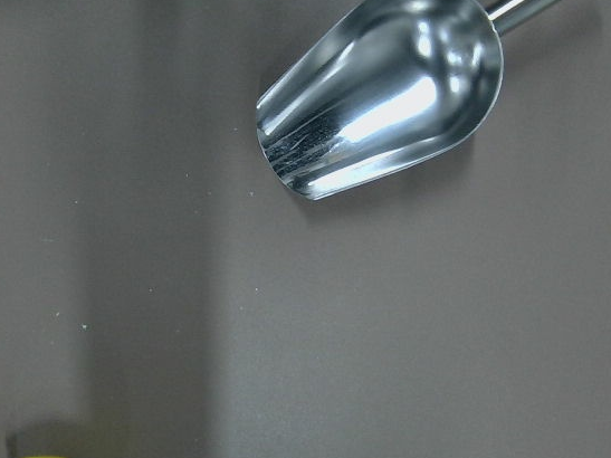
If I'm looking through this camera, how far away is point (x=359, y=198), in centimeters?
34.1 centimeters

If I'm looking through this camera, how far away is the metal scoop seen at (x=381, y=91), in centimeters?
31.2 centimeters

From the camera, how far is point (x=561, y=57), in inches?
13.3 inches

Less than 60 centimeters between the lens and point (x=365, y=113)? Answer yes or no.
yes

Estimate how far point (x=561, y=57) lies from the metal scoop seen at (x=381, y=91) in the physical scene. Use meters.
0.124 meters

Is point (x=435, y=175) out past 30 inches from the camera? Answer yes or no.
no

